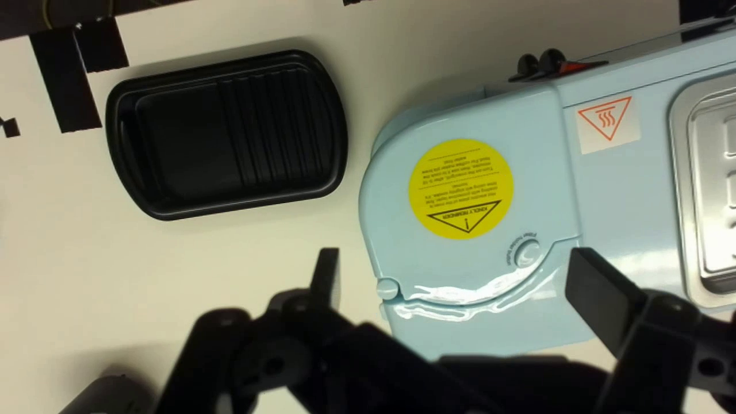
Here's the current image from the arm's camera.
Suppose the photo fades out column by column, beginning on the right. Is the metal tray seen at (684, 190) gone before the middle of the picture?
yes
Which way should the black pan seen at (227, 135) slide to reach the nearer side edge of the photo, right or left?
left
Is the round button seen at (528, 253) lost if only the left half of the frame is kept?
yes
